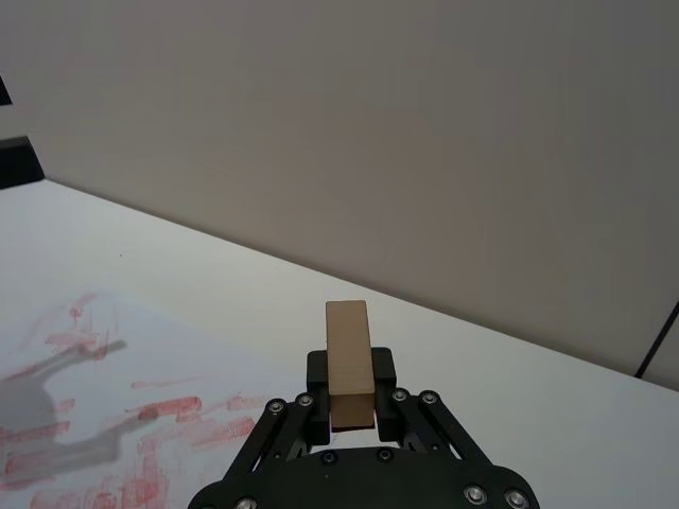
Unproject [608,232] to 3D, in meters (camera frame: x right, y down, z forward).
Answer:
(0.219, -0.018, 0.339)

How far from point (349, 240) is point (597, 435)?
27.2cm

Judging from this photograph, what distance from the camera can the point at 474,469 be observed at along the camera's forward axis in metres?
0.103

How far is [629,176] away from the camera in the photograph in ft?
1.047

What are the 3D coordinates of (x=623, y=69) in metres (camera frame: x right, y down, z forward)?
(0.202, -0.134, 0.297)

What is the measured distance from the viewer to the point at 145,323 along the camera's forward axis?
371 mm

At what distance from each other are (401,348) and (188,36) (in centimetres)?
38.1

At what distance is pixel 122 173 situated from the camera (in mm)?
550

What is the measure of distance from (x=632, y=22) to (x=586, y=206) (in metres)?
0.132

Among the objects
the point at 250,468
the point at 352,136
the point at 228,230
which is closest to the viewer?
the point at 250,468

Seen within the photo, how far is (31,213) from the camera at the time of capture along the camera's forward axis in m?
0.533

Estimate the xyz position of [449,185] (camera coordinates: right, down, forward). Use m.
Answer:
(0.098, -0.063, 0.378)

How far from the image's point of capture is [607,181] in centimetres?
32.6

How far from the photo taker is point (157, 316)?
380 mm

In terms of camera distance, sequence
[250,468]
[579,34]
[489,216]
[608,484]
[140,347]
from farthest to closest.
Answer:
1. [489,216]
2. [140,347]
3. [579,34]
4. [608,484]
5. [250,468]

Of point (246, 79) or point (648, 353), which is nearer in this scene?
point (648, 353)

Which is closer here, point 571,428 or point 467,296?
point 571,428

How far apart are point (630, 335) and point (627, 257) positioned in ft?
0.245

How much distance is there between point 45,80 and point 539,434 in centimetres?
68.9

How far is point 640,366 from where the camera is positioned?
368mm

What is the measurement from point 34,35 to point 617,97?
648mm

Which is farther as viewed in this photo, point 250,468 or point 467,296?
point 467,296

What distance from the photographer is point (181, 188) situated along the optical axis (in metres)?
0.515
